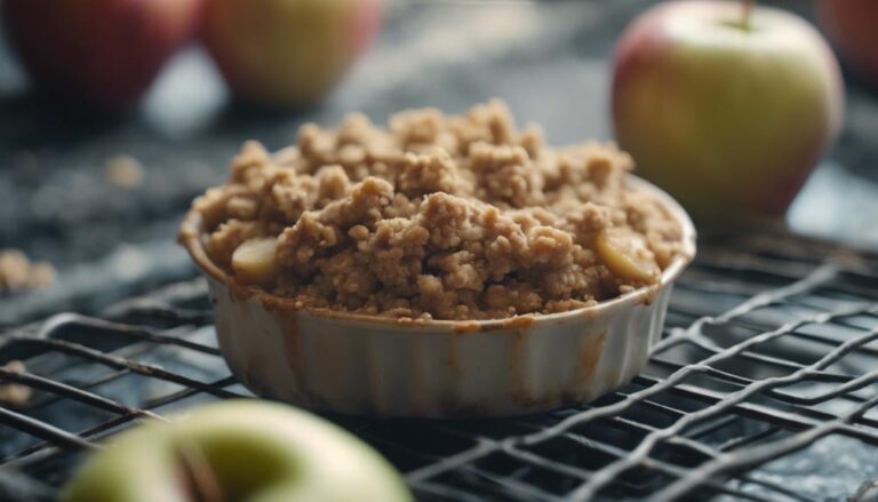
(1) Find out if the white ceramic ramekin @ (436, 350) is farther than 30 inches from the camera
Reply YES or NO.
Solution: NO.
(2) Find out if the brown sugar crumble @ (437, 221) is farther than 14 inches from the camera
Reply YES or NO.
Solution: YES.
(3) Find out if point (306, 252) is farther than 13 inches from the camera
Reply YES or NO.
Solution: YES.
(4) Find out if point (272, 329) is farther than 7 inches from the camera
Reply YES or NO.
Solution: YES.
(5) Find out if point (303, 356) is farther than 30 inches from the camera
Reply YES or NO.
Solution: NO.
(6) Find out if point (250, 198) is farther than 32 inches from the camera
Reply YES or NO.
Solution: NO.
